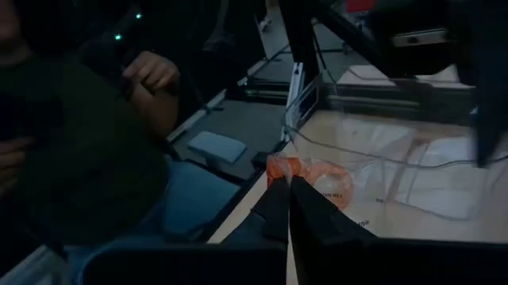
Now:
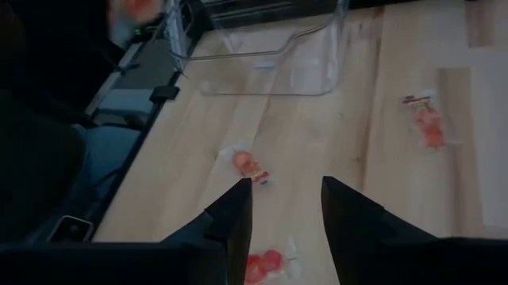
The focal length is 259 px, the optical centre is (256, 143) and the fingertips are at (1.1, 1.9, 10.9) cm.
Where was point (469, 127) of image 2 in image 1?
out of view
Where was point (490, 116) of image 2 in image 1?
out of view
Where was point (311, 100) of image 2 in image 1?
[444, 221]
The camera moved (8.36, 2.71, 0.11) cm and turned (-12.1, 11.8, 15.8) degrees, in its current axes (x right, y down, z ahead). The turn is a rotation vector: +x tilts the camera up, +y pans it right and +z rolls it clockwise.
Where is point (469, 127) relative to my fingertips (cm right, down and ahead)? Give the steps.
In image 1: out of view, so can't triangulate
Depth ≈ 25.0 cm
Right of the camera ≈ 20.8 cm
Down from the camera ≈ -1.7 cm
From the fingertips = (right, down, depth) − fingertips = (20.8, -1.7, 25.0) − (1.1, 1.9, 10.9) = (19.7, -3.6, 14.1) cm
If I closed now, would that point be between the fingertips? no
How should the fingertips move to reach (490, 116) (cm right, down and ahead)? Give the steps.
In image 1: out of view, so can't triangulate
Depth ≈ 24.8 cm
Right of the camera ≈ 22.7 cm
Down from the camera ≈ -2.6 cm
From the fingertips = (right, down, depth) − fingertips = (22.7, -2.6, 24.8) − (1.1, 1.9, 10.9) = (21.6, -4.5, 13.9) cm
If I closed now, would that point be between the fingertips? no
